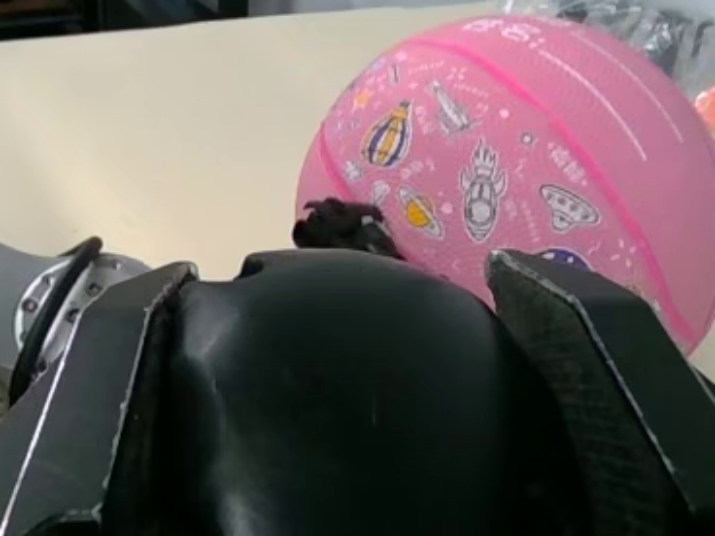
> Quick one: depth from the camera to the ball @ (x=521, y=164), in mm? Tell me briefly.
Approximately 255 mm.
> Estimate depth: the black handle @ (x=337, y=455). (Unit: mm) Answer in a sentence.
The black handle @ (x=337, y=455) sits about 70 mm away.
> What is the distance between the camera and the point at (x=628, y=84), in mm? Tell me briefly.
Roughly 277 mm.
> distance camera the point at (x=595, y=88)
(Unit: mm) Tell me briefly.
Approximately 270 mm.
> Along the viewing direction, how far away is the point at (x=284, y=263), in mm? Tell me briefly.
Approximately 87 mm.
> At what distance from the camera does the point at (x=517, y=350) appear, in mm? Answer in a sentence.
I'd say 86 mm.
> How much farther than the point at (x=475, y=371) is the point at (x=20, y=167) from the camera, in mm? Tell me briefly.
By about 415 mm.
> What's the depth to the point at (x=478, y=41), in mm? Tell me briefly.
About 284 mm from the camera.
